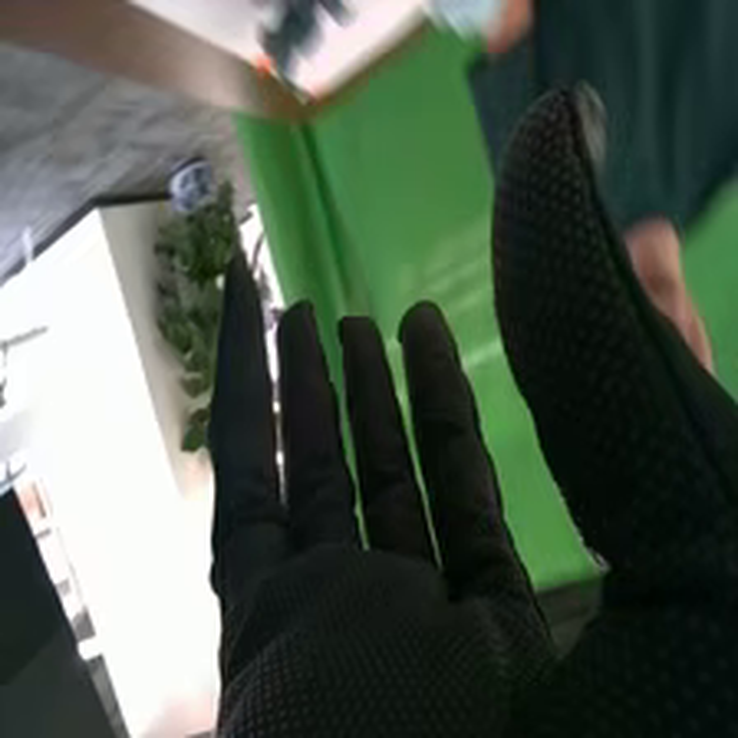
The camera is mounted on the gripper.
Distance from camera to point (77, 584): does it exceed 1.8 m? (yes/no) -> yes
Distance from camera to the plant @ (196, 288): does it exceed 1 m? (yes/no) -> yes
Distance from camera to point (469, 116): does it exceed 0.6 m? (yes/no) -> yes
